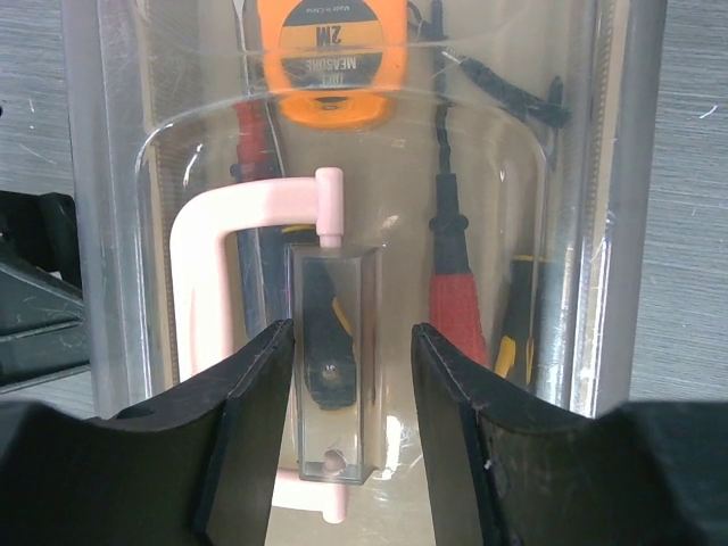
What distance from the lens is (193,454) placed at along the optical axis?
62 mm

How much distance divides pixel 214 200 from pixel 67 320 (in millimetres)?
116

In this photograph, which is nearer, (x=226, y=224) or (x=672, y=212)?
(x=226, y=224)

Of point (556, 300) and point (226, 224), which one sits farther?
point (556, 300)

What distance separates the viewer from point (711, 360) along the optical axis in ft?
1.074

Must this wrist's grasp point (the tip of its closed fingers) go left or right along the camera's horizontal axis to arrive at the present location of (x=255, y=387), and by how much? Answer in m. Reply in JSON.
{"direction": "left", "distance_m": 0.020}

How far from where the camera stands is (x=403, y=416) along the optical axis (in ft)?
0.565

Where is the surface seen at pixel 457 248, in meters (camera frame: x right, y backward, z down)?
(0.044, -0.198, -0.013)

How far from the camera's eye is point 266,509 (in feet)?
0.359

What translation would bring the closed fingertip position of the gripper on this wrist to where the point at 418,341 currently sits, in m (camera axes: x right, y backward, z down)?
(0.020, 0.020, 0.001)

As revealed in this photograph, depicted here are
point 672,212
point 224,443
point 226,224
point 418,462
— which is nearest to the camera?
point 224,443

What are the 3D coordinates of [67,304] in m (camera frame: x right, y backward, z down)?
(-0.135, -0.205, 0.012)

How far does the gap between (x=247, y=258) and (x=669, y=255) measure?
0.312m

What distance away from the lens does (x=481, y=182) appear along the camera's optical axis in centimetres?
20.5

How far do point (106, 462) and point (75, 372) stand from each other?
199mm

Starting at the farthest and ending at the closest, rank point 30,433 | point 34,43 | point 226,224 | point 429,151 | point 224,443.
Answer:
point 34,43 → point 429,151 → point 226,224 → point 224,443 → point 30,433

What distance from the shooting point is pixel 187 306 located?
0.495 ft

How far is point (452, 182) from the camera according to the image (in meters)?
0.201

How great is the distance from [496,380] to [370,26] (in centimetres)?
15.1

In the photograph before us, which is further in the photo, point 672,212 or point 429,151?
point 672,212

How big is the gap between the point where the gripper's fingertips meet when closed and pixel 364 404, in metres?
0.025

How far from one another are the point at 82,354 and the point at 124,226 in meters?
0.078

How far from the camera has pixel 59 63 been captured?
1.205ft

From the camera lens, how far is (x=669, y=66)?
0.303 metres

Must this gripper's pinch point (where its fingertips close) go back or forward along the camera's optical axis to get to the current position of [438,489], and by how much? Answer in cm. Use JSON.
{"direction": "back", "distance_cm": 4.9}

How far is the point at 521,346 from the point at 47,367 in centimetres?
21.9

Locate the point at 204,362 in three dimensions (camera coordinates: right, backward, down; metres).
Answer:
(-0.053, -0.153, 0.029)
